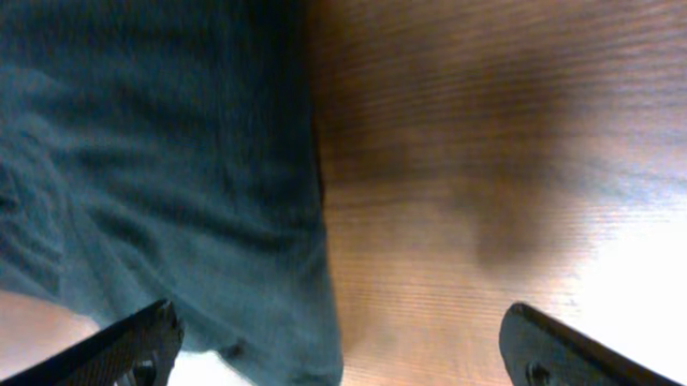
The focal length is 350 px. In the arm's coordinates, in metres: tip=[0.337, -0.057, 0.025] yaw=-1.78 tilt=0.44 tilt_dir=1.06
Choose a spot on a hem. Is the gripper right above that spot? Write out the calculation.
Hem: at (313, 216)
Going straight down, the gripper lands at: (381, 260)
Error right in the picture ~ -0.026 m
Error up in the picture ~ 0.013 m
Picture right, in the arm's axes = (cos(yaw), sin(yaw)) = (cos(-1.78), sin(-1.78)) = (-0.208, -0.978)
Picture up, in the arm's axes = (-sin(yaw), cos(yaw)) = (0.978, -0.208)
Move = error right * picture right + error up * picture up = -0.026 * (-0.208, -0.978) + 0.013 * (0.978, -0.208) = (0.018, 0.023) m
New position = tip + move = (0.337, -0.057) + (0.018, 0.023) = (0.355, -0.034) m
Distance to move = sqrt(0.018**2 + 0.023**2) = 0.029 m
Lined up (within 0.02 m)? 0.029 >= 0.02, so no
